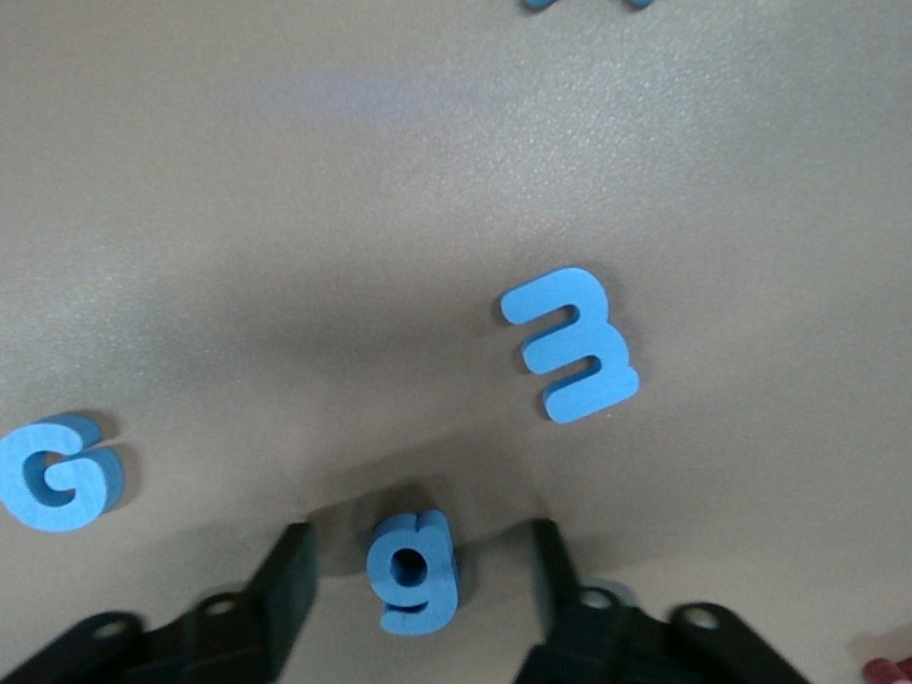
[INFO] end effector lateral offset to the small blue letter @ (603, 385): 0.046 metres right
